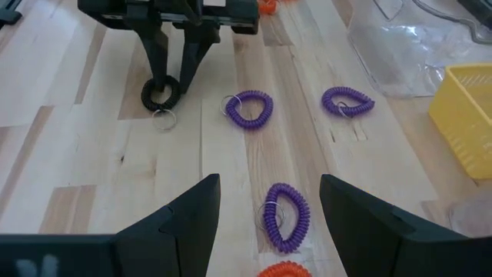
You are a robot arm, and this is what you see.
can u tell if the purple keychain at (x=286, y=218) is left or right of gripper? Right, as far as I can tell.
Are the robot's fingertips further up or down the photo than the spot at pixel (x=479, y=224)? The robot's fingertips are further up in the photo.
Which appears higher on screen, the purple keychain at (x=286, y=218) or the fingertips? In the picture, the fingertips appear higher than the purple keychain at (x=286, y=218).
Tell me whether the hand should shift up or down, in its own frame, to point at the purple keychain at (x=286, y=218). Move the gripper down.
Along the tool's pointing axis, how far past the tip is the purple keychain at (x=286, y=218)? 79 mm in the pointing direction.
